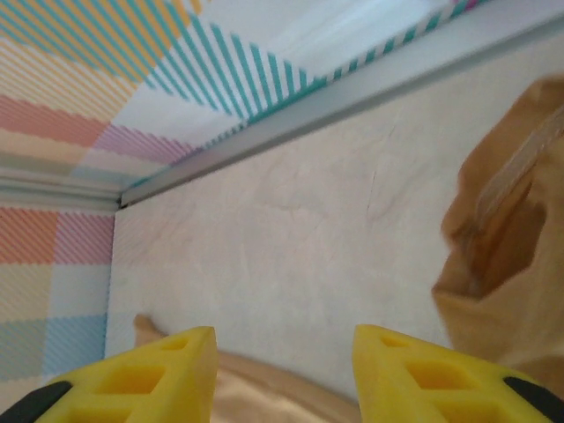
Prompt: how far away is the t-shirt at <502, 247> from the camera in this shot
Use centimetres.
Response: 12.5 cm

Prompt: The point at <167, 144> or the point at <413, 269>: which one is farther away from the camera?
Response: the point at <167, 144>

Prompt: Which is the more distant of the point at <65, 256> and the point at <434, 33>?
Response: the point at <65, 256>

